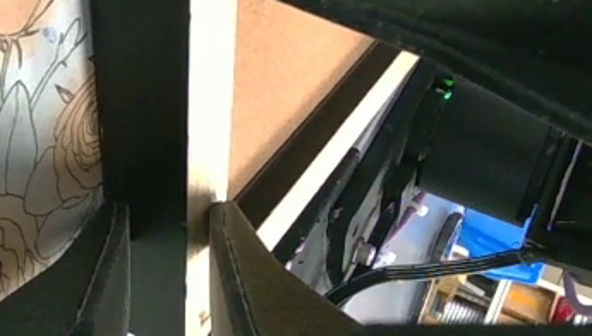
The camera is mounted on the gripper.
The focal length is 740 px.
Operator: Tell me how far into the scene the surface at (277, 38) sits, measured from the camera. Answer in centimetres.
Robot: It's about 18.8 cm away.
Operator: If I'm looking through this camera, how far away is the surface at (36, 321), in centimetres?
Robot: 8.0 cm, roughly.
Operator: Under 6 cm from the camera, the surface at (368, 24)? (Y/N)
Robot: N
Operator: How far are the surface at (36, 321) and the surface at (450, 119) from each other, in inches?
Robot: Around 12.4 in, point to point.
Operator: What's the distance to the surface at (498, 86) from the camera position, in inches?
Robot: The surface at (498, 86) sits about 4.5 in away.
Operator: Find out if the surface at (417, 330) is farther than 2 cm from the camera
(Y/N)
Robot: Y
